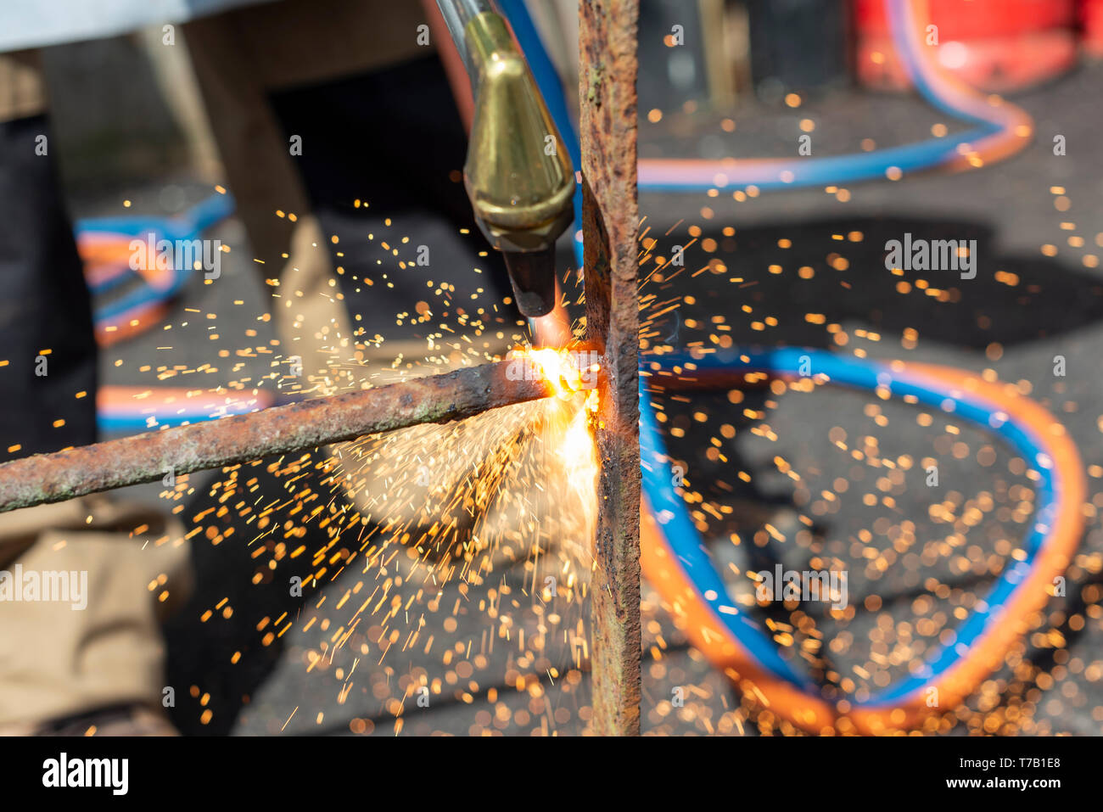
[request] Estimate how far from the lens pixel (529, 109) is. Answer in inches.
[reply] 16.2 in
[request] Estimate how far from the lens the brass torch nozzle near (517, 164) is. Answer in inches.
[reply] 16.3 in
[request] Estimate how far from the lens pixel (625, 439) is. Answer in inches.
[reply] 19.5 in
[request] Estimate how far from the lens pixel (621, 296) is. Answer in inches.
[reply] 18.5 in
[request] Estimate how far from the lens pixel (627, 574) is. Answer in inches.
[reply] 20.1 in
